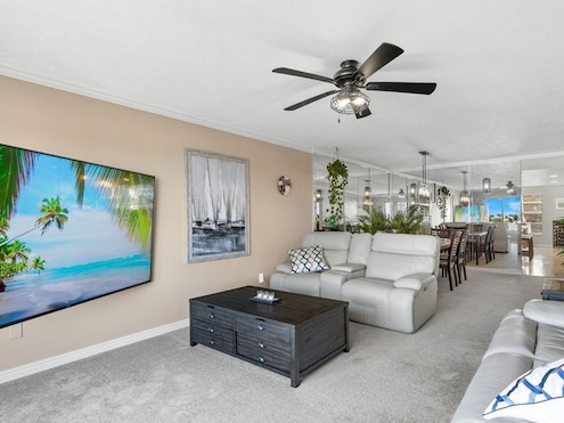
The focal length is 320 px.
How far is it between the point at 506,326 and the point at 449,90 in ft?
7.24

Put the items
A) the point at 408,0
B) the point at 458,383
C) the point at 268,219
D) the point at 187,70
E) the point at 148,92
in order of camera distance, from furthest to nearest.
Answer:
the point at 268,219
the point at 148,92
the point at 187,70
the point at 458,383
the point at 408,0

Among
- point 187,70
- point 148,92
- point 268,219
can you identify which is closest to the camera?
point 187,70

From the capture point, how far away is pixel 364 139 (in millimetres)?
5023

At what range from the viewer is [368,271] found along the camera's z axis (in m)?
4.02

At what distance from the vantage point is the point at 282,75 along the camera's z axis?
2.77m

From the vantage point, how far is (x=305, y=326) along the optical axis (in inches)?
95.9

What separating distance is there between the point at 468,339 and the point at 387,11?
2983 millimetres

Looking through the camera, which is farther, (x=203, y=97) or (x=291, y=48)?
(x=203, y=97)

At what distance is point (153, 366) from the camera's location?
2799mm

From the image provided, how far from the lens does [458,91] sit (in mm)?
3019

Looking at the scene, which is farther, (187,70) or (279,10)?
(187,70)

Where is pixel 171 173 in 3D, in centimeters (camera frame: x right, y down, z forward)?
(-125, -43, 378)

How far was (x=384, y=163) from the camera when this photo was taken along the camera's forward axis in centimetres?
722

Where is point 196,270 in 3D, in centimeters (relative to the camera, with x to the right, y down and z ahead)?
(-103, 73, 398)

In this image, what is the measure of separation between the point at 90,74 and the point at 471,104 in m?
3.74

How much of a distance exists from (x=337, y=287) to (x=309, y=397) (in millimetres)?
1683

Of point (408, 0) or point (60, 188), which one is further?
point (60, 188)

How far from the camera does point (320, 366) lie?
258cm

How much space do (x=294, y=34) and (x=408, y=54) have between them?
0.90 m

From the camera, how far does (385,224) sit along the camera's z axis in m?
5.93

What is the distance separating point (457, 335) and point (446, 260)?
90.2 inches

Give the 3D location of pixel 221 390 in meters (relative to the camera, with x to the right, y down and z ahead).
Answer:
(-0.43, 1.30, 2.32)
